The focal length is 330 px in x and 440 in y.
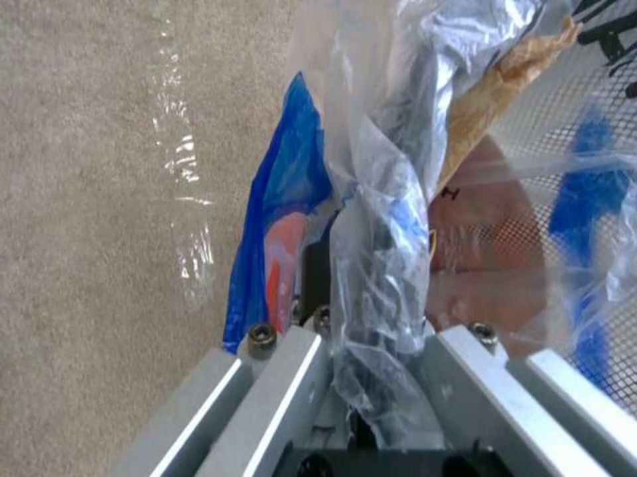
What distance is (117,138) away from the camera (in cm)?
38.2

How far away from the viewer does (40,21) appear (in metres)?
0.37

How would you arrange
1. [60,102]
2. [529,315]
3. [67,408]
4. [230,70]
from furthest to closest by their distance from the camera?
[230,70] → [60,102] → [67,408] → [529,315]

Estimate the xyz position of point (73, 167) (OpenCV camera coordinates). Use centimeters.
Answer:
(-27.1, -5.8, 35.7)

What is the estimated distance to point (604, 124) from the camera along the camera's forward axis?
0.17m

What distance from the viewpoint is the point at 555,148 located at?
182 millimetres

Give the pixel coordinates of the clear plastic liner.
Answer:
(378,265)

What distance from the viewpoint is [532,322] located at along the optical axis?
199mm

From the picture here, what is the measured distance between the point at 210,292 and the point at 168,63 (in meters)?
0.23

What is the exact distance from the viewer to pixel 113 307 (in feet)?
1.15

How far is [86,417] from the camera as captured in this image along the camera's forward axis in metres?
0.33

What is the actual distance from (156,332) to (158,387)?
4.5 centimetres

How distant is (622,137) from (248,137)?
15.62 inches

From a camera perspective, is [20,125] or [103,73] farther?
[103,73]

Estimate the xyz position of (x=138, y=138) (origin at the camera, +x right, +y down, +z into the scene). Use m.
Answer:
(-0.219, -0.090, 0.393)

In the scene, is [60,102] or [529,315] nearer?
[529,315]

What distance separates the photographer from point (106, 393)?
336mm

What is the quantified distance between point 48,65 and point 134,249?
18.2cm
